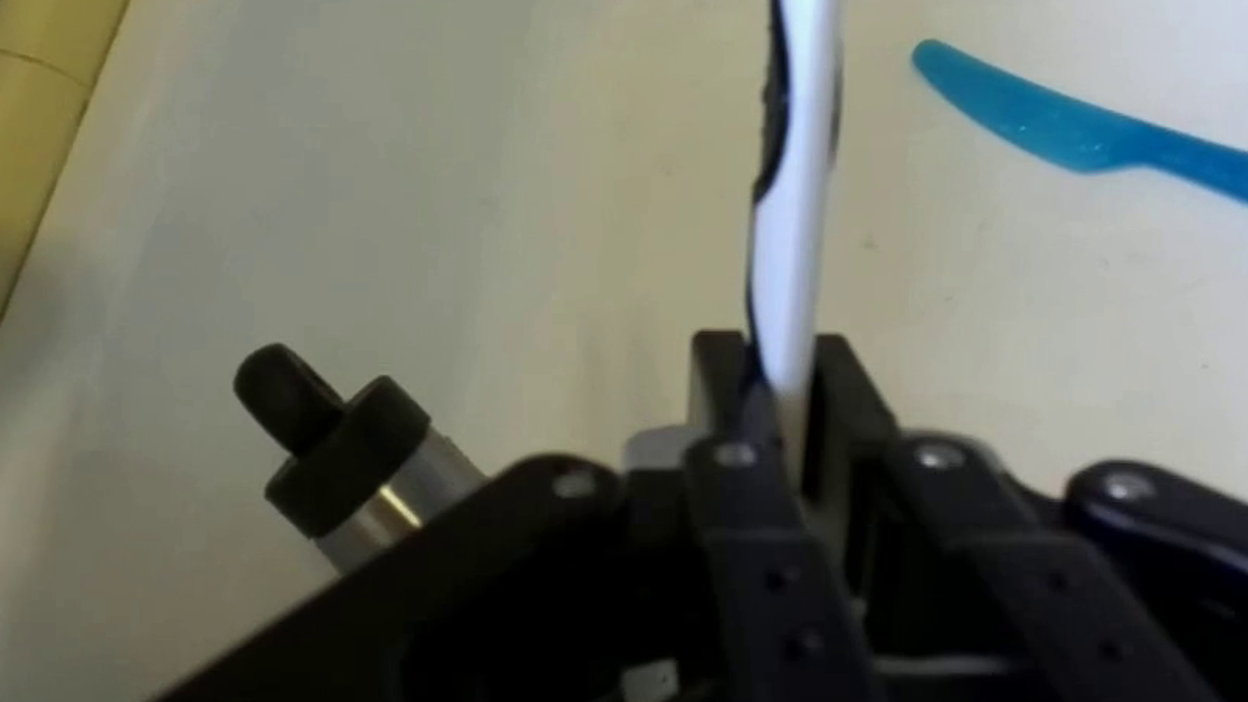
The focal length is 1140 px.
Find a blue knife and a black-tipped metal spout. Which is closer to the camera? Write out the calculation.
Blue knife: pixel (1220, 165), depth ≈ 34.4 cm
Black-tipped metal spout: pixel (358, 459), depth ≈ 23.2 cm
Compare the depths: 23.2 < 34.4
Closer: black-tipped metal spout
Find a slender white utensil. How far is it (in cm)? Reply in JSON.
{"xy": [810, 39], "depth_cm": 14.3}
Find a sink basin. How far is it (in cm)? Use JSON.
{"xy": [337, 117], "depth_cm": 33.8}
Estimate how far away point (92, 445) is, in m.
0.262
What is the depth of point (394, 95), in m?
0.361
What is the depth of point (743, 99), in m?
0.407
